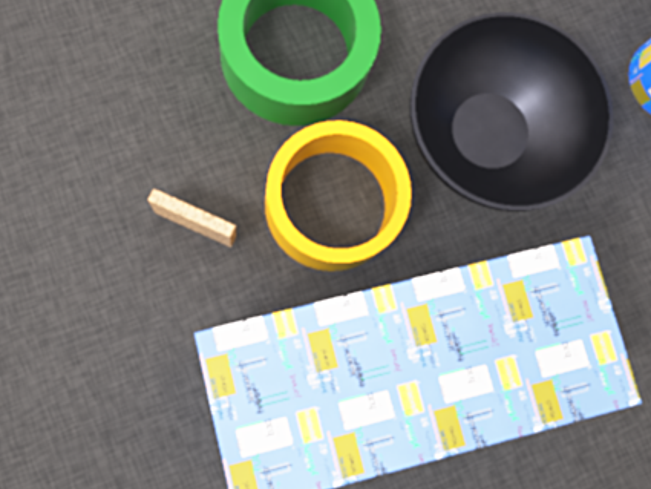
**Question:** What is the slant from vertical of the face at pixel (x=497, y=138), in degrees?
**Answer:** 90°

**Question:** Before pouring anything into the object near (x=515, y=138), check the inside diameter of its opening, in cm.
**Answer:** 13.1 cm

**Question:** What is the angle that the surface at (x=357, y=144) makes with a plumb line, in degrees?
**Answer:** 1°

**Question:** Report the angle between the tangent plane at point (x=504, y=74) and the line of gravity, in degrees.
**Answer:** 52°

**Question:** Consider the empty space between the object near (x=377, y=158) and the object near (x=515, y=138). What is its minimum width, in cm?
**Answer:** 1.4 cm

